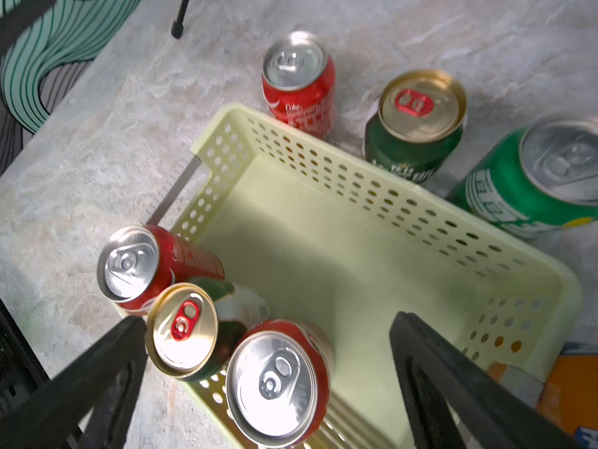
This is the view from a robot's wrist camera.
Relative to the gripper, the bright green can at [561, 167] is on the right.
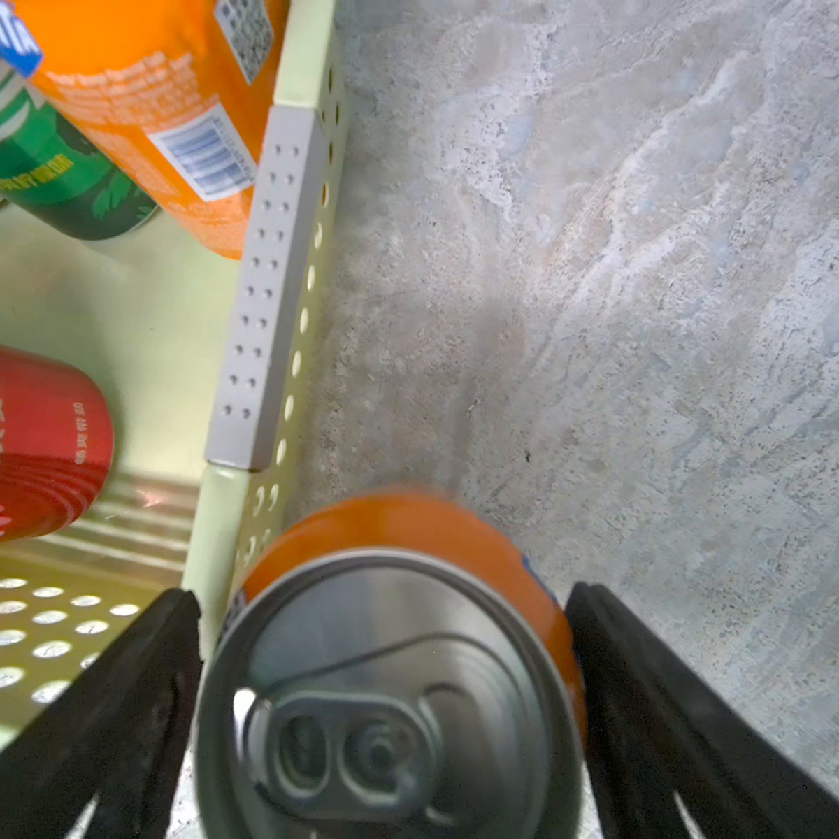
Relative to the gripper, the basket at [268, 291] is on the left.
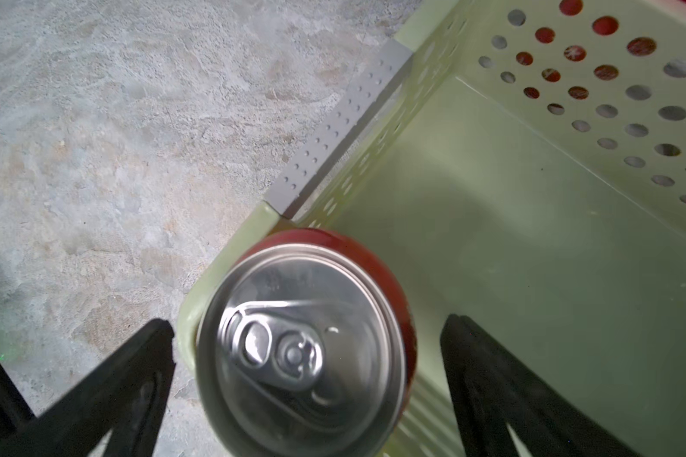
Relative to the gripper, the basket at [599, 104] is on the right.
